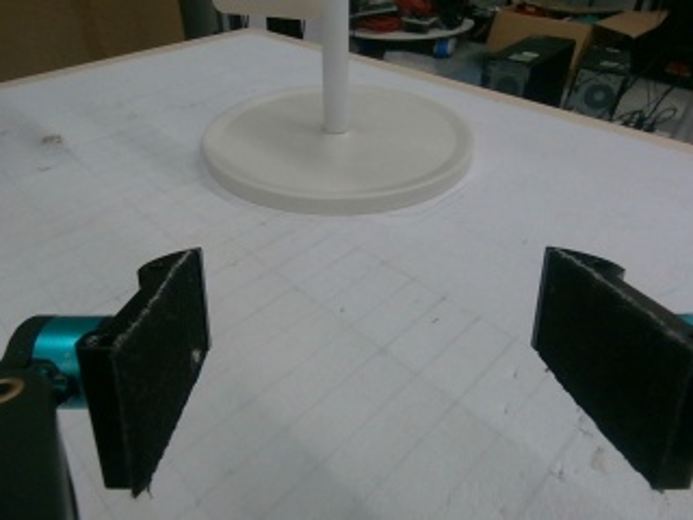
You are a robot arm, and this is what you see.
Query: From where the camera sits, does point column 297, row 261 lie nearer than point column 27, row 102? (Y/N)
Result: Y
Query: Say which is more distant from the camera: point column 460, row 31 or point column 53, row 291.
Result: point column 460, row 31
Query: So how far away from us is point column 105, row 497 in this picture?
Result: 15.7 centimetres
